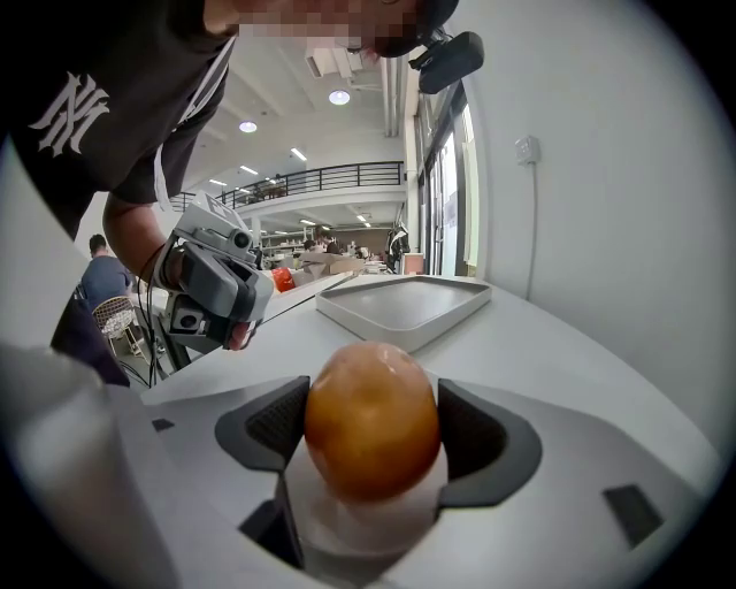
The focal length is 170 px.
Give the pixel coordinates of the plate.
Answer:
[369, 525]

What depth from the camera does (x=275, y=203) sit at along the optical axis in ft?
15.76

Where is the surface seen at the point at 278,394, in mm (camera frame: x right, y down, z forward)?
(-46, 50, 72)

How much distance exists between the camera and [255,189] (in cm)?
469.8

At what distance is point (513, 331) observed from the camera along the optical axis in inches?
10.19

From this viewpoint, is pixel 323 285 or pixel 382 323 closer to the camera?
pixel 382 323

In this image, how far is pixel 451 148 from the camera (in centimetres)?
172.6

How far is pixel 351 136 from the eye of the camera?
4.01 m

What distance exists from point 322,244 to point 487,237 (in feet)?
11.22

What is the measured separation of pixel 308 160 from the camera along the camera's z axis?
4.37 metres

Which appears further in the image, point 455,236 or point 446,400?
point 455,236

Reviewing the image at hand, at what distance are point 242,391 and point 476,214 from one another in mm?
1973

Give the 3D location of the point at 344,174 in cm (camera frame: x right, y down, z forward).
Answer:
(-80.0, -354.0, 451.0)

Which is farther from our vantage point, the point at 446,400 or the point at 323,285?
the point at 323,285

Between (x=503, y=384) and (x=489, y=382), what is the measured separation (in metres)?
0.02

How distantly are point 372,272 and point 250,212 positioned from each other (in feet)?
16.01

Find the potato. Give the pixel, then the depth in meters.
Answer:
(372,420), 0.070 meters

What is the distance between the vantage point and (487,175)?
64.7cm

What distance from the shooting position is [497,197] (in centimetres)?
61.4
